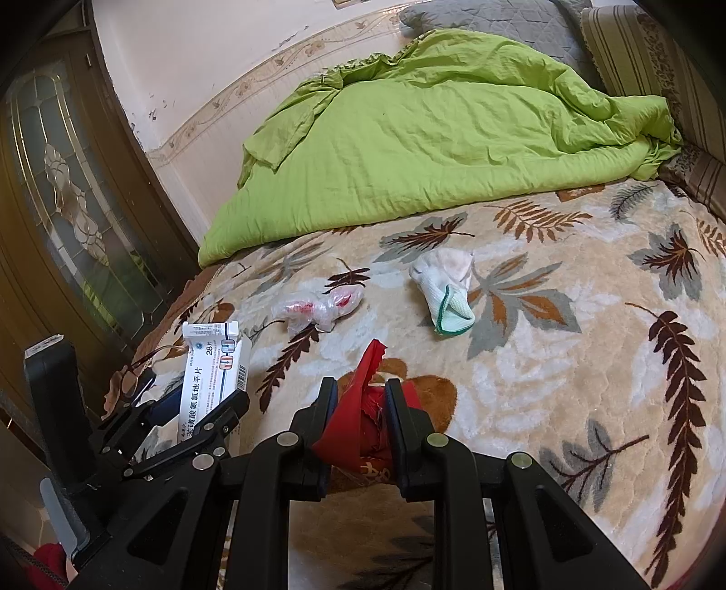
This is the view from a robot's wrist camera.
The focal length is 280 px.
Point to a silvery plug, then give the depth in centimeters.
Not in view
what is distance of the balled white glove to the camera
24.4 cm
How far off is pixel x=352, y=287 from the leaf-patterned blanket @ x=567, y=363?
23.5 cm
